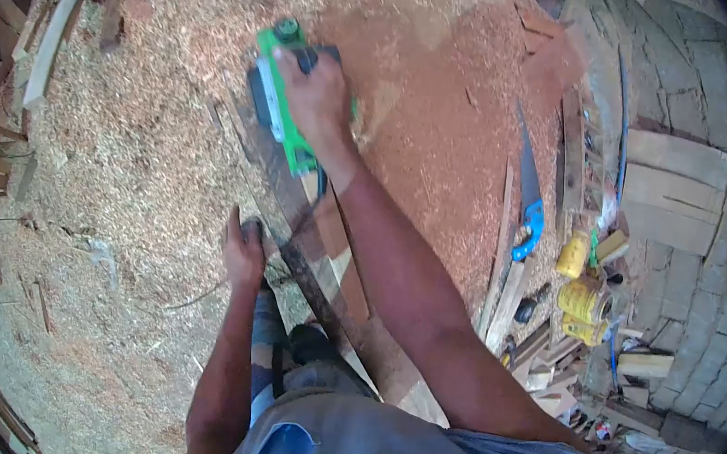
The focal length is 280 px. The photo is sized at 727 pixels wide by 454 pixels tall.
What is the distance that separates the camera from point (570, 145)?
64.8 centimetres

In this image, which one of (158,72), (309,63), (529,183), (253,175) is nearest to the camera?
(309,63)

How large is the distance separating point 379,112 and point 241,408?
551 millimetres

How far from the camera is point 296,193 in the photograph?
498 millimetres

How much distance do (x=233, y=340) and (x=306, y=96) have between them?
0.343 meters

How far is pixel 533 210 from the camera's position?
0.682 m

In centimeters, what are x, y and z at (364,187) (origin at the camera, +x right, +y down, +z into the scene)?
(0.1, -4.3, 30.7)

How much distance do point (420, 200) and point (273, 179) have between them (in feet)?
0.949

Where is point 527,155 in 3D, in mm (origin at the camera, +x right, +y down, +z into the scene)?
(426, -186, 628)

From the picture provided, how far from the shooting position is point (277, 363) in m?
0.559

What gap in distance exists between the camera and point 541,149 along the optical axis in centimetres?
62.8

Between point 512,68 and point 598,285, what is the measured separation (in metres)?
0.781

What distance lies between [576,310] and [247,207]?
136.5cm

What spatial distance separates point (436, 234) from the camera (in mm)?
607

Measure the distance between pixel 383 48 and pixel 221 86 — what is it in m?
0.323

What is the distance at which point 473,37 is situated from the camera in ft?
1.681

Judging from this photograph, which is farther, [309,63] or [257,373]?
[257,373]

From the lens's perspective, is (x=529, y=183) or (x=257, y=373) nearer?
(x=257, y=373)

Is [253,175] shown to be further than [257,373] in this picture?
Yes

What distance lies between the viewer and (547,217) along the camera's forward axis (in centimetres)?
69.9

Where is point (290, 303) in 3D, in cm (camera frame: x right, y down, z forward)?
(-33.5, 35.2, 124.1)

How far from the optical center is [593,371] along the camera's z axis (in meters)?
1.236

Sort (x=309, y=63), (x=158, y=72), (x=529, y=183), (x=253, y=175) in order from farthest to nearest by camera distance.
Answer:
(x=253, y=175), (x=529, y=183), (x=158, y=72), (x=309, y=63)
